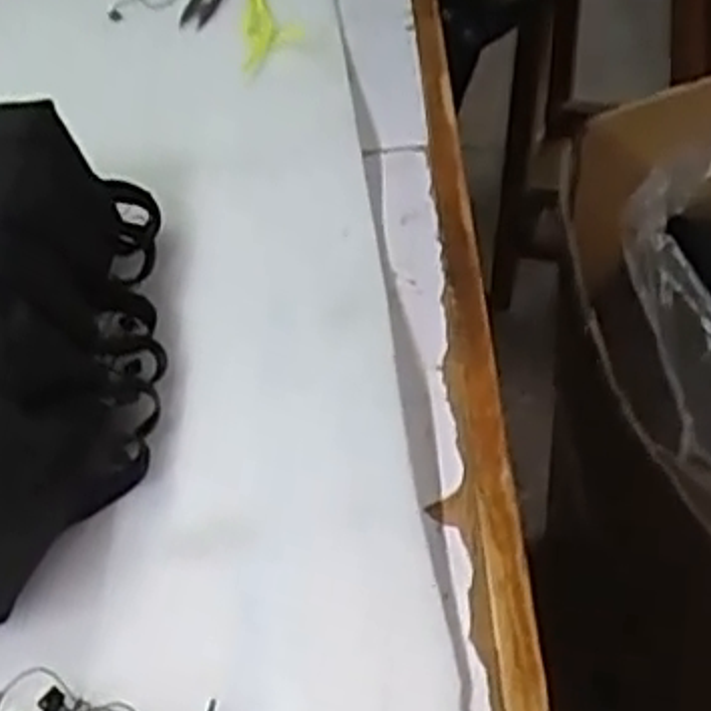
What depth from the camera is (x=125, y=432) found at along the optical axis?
0.526 metres

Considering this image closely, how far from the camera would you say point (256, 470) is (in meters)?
0.535

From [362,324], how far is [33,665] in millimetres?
230

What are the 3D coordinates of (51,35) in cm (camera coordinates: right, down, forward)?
(-21.2, -22.3, 79.4)

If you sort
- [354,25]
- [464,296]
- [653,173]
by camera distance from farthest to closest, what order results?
[653,173], [354,25], [464,296]

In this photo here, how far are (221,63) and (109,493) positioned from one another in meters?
0.350

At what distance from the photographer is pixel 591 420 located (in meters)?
1.275

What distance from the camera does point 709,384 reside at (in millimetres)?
850

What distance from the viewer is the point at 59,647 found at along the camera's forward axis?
467mm

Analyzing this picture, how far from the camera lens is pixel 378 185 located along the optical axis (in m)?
0.658

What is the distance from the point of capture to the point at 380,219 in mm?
631

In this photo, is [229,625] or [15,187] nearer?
[229,625]

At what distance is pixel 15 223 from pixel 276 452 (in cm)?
16.2

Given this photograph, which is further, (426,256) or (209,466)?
(426,256)

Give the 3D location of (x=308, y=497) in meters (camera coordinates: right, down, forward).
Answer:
(-0.021, 0.064, 0.517)

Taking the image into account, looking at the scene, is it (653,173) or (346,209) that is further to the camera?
(653,173)

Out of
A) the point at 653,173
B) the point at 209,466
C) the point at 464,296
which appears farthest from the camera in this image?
the point at 653,173

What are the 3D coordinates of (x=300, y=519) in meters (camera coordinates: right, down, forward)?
(-0.025, 0.073, 0.509)

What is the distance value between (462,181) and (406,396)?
166 mm

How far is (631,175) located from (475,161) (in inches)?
27.22

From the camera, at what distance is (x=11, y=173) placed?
1.787 ft

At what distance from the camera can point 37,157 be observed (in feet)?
1.872

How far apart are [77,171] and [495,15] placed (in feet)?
2.316
